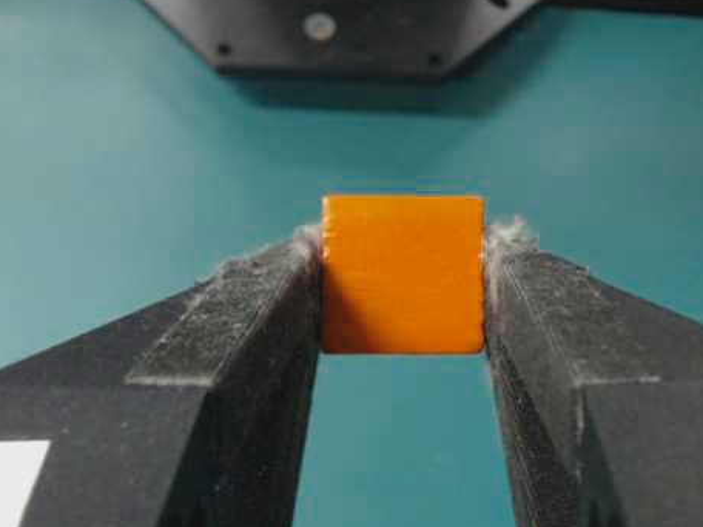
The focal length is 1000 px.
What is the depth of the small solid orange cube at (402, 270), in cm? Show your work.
True size ≈ 2.5 cm
Opposite edges: (402, 196), (402, 353)
Apparent size = 353 − 196 = 157 px
Depth = focal length × true size / apparent size = 1000 × 2.5 / 157 = 15.9 cm
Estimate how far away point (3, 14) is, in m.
0.360
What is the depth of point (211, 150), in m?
0.344
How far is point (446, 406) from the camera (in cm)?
30.9
